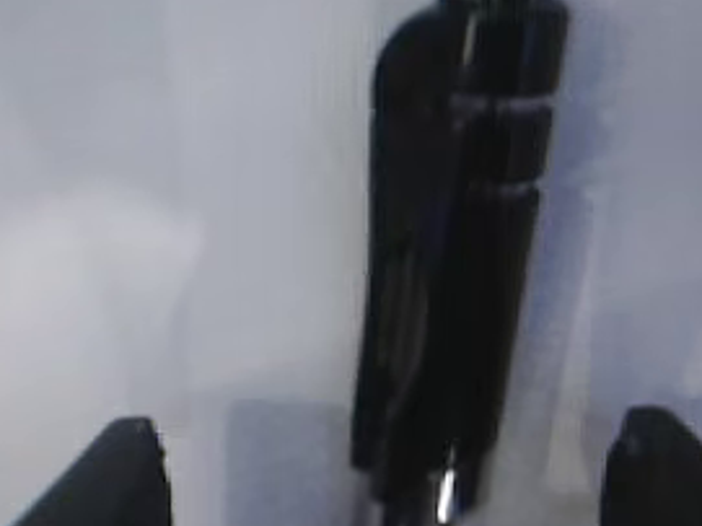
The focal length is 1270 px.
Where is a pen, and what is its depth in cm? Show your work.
Position in the image: (472, 71)
Edges: (362, 349), (505, 372)
Span in the image = sqrt((505 - 362)**2 + (372 - 349)**2) = 145 px
True span ~ 1.3 cm
Depth = focal length * true span / span in the image = 1270 * 1.3 / 145 = 11.4 cm
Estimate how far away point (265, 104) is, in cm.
11.8
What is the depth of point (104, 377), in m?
0.130
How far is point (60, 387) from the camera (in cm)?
13.1
